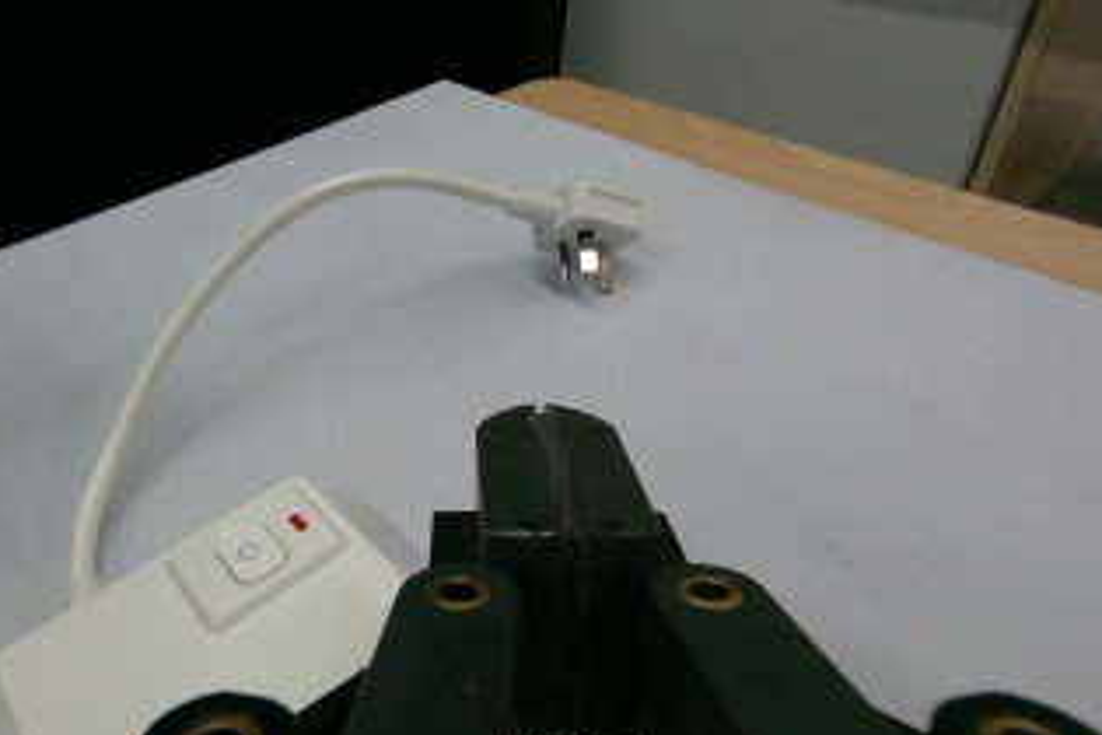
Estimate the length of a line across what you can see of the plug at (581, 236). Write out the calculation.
Actual span: about 4.0 cm
Edge pixels: (560, 279), (607, 185)
Apparent span = sqrt((607 - 560)^2 + (279 - 185)^2) = 105 px
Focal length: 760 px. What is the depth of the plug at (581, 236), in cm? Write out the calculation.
Distance = focal length * actual span / apparent span = 760 * 4.0 / 105 = 29.0 cm
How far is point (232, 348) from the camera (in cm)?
29.5
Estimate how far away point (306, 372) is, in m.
0.280
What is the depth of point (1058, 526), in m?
0.204
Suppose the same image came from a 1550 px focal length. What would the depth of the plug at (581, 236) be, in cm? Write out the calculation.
Distance = focal length * actual span / apparent span = 1550 * 4.0 / 105 = 59.0 cm
